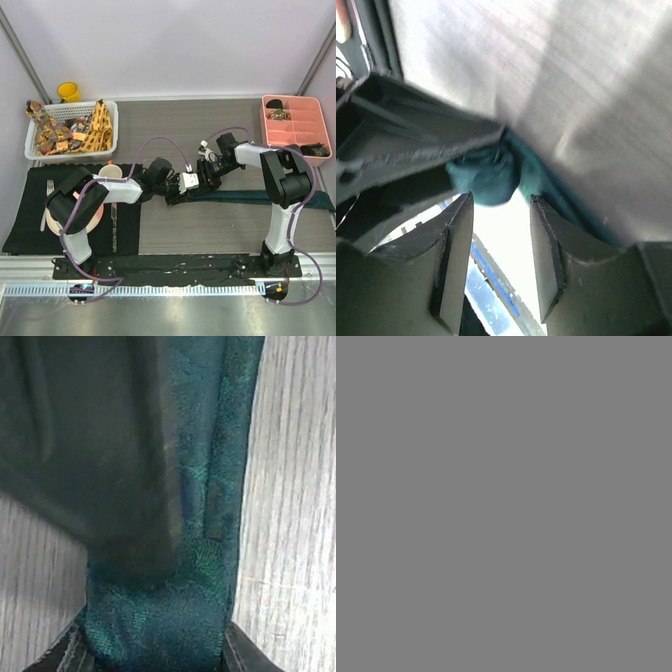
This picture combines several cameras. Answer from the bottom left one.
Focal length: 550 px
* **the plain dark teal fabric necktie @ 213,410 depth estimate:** 14.6 centimetres
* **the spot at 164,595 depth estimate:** 12.7 centimetres
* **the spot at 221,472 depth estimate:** 14.4 centimetres
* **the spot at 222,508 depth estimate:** 13.9 centimetres
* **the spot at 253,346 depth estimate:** 15.6 centimetres
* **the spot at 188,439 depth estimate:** 14.1 centimetres
